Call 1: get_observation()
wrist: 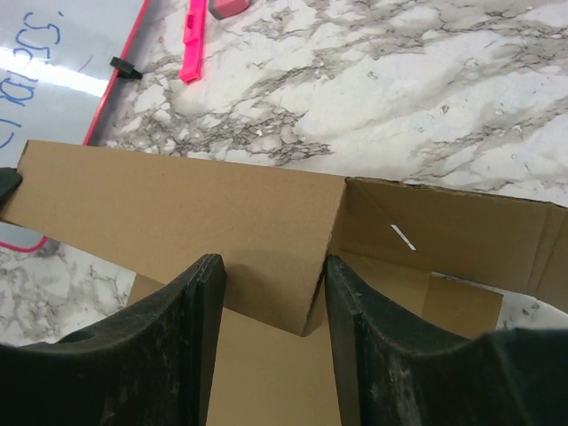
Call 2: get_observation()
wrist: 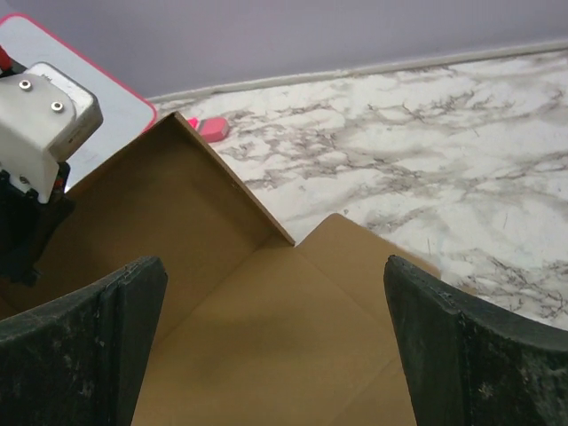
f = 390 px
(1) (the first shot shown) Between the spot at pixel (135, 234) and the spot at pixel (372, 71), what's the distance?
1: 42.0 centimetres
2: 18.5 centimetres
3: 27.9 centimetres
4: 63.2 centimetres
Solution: 3: 27.9 centimetres
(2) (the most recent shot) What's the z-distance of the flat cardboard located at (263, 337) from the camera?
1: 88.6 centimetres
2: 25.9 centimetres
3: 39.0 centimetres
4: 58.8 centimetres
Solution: 3: 39.0 centimetres
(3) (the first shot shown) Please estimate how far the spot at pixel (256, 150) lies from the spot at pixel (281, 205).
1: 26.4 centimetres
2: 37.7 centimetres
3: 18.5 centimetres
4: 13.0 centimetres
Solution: 1: 26.4 centimetres
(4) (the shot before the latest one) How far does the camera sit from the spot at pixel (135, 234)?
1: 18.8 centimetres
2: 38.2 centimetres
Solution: 1: 18.8 centimetres
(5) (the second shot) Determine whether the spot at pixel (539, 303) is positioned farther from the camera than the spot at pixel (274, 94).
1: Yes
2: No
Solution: 2: No
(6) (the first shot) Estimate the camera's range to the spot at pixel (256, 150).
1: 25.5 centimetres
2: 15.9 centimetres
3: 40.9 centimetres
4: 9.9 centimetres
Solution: 3: 40.9 centimetres
